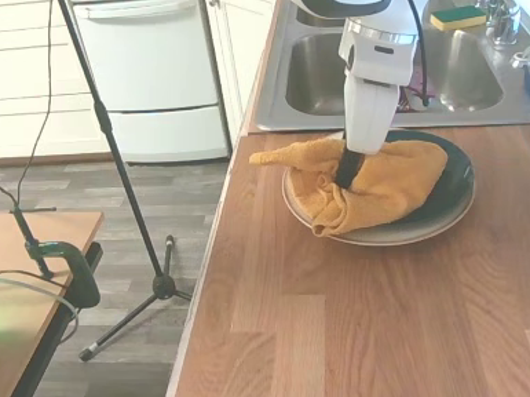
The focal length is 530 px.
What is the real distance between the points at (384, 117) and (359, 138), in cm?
3.5
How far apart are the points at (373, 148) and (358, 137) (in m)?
0.02
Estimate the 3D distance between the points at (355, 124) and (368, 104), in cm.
2.6
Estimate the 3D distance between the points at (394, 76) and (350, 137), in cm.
7.9
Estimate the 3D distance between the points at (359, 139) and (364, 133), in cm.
0.9
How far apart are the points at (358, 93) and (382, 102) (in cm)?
2.7
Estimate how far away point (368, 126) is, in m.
0.57
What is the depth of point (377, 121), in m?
0.57
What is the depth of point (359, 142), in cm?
57.6
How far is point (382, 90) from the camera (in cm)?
56.5
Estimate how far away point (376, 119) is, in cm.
56.6
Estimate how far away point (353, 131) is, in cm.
57.3
